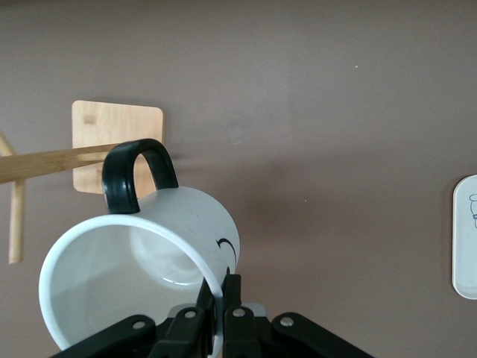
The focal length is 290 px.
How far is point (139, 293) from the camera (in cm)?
19.4
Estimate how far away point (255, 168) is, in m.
0.491
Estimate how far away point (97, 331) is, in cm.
16.7
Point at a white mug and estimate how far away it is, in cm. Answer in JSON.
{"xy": [127, 262], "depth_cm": 19.5}
